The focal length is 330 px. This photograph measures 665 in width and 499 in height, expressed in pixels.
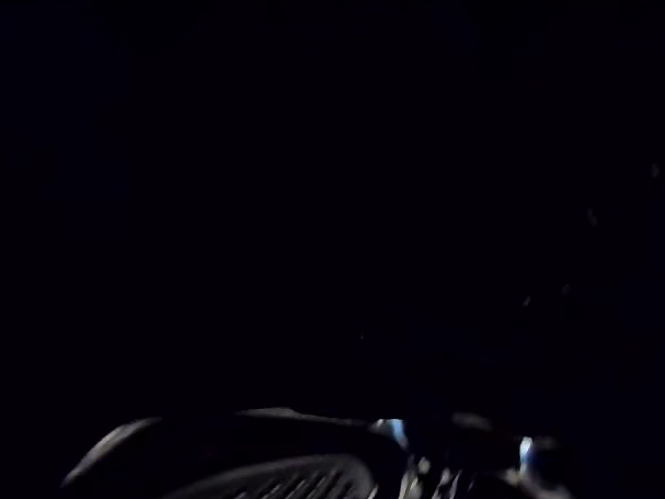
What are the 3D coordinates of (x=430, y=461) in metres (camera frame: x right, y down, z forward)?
(0.027, 0.060, 0.090)

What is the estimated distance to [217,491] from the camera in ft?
0.269

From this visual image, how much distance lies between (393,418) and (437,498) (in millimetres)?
51

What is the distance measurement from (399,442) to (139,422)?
65 millimetres

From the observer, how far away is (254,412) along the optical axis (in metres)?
0.075

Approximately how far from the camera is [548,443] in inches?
3.40

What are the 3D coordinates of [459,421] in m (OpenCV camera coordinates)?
(0.036, 0.049, 0.091)

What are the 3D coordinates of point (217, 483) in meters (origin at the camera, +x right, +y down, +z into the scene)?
(-0.028, 0.058, 0.081)

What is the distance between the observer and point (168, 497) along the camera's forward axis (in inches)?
3.13

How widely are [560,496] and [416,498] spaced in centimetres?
6.0

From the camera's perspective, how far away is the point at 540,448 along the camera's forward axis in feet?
0.276

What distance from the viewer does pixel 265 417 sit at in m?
0.076

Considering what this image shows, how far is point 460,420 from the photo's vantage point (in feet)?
0.291

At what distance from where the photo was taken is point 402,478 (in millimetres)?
96

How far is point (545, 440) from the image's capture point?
0.281 ft
